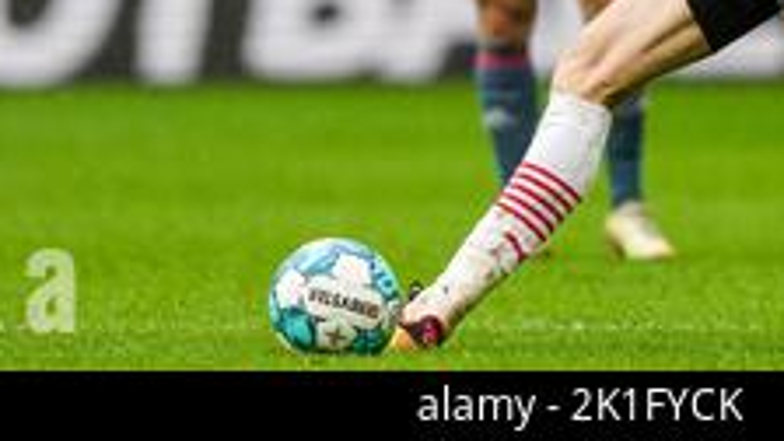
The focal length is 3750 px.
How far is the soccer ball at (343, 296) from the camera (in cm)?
921.9
